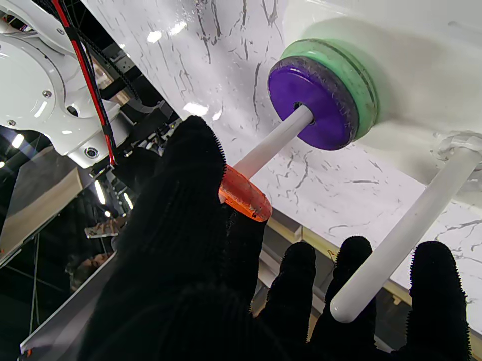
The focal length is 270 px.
**Question:** Please estimate the real-world length of the white rod at pixel (383, 261), taking its longest visible dimension. (in centimeters)
**Answer:** ~8.6 centimetres

